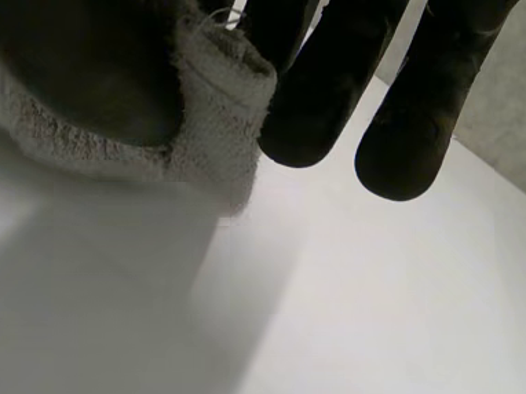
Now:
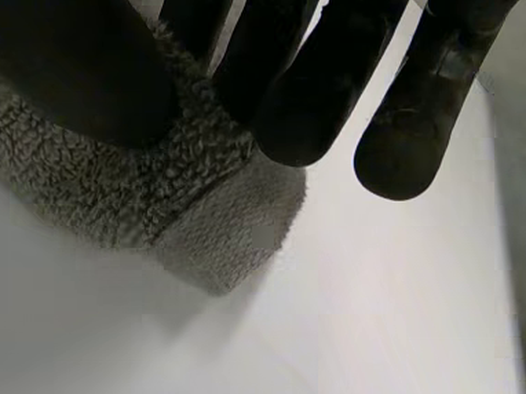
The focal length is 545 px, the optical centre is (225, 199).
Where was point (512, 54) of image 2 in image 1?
out of view
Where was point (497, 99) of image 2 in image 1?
out of view
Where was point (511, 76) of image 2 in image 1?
out of view
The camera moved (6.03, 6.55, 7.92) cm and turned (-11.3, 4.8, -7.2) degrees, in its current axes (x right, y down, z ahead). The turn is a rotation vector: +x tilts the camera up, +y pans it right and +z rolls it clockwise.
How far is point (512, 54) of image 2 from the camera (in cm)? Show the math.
Same point in image 1: out of view, so can't triangulate
Estimated depth ≈ 59.4 cm
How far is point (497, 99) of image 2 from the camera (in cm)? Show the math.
Same point in image 1: out of view, so can't triangulate
Estimated depth ≈ 62.4 cm
